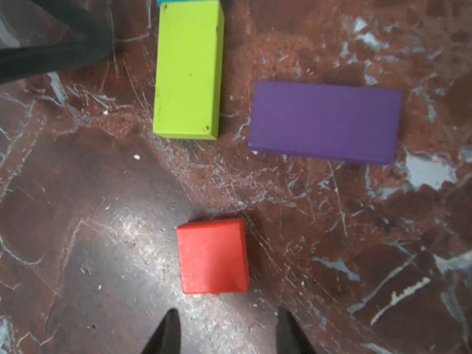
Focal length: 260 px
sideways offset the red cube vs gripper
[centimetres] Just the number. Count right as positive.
-0.7
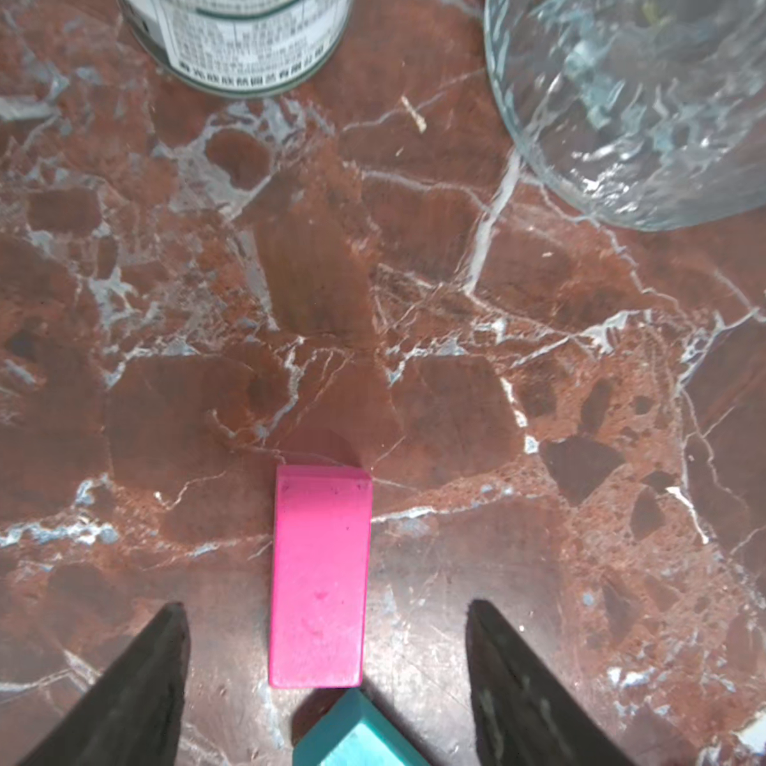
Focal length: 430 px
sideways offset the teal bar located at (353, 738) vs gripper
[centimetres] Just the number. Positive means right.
+0.8
